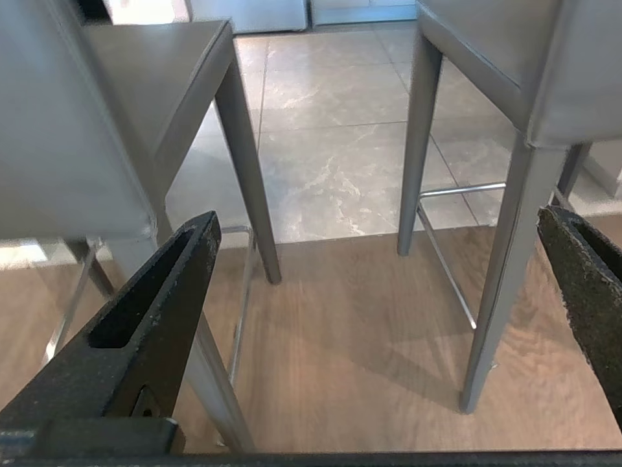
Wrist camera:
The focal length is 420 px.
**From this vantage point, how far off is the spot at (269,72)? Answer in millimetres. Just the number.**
1890

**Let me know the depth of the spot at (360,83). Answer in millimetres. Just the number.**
1741

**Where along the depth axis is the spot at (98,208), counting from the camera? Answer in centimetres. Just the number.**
30.2

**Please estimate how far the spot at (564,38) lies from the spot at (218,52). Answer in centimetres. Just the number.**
38.5

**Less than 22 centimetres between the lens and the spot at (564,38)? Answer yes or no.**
No.

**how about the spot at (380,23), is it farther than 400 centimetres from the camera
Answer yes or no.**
No.

